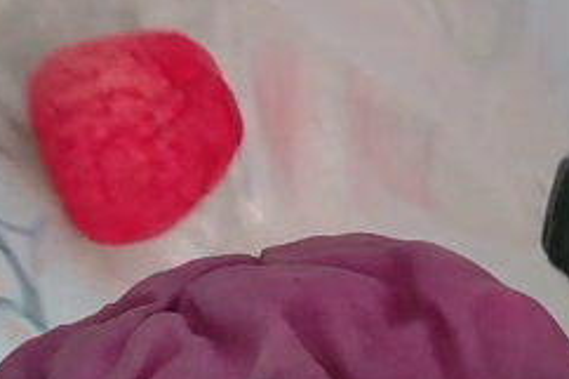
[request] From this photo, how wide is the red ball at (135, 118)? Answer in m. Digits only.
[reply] 0.067
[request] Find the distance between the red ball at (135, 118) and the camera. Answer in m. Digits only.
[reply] 0.296
